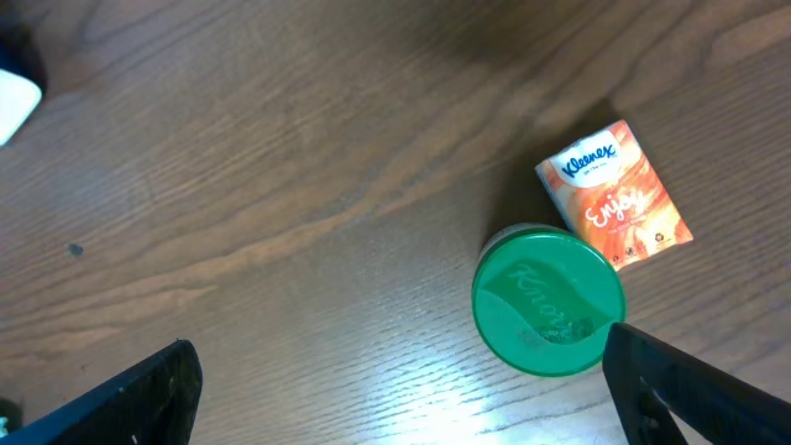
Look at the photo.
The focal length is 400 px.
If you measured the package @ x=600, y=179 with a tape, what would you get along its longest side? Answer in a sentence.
It's 0.072 meters long.
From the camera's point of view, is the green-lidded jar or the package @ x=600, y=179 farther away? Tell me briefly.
The package, I'd say.
